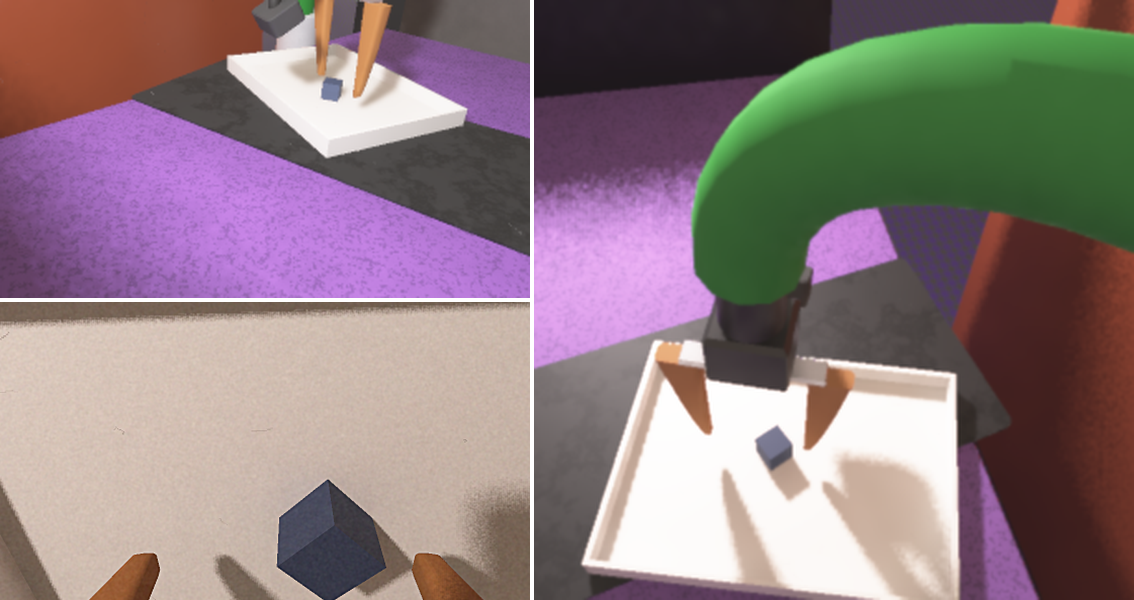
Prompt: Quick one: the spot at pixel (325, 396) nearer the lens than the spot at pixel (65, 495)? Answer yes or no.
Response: Yes

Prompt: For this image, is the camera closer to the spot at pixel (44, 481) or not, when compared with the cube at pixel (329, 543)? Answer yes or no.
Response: No

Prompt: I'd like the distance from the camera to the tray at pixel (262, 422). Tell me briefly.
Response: Approximately 4.4 in.

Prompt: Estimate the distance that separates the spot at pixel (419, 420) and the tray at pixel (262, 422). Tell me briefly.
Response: Straight line: 1.8 in.

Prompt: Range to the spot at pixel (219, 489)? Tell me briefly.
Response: Looks like 4.9 in.

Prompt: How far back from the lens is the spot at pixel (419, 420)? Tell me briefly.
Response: The camera is 4.2 in from the spot at pixel (419, 420).

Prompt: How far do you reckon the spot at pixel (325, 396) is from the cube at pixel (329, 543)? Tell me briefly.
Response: Approximately 1.6 in.

